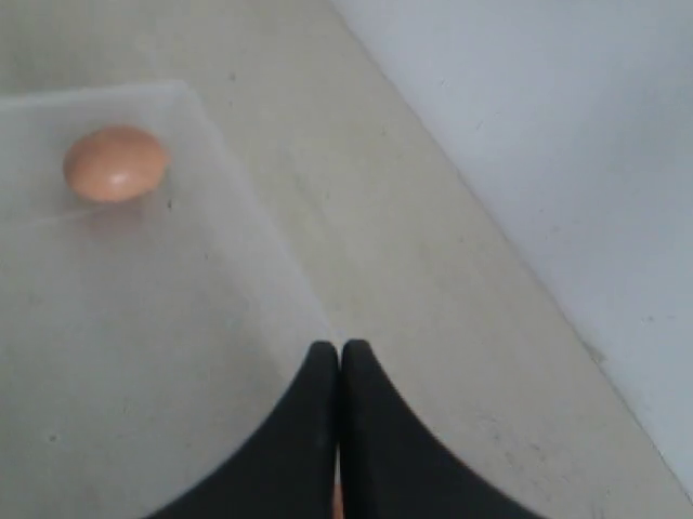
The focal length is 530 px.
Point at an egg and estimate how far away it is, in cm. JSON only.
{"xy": [116, 163], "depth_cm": 29.7}
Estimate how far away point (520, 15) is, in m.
0.40
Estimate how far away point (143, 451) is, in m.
0.27
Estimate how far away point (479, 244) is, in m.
0.47
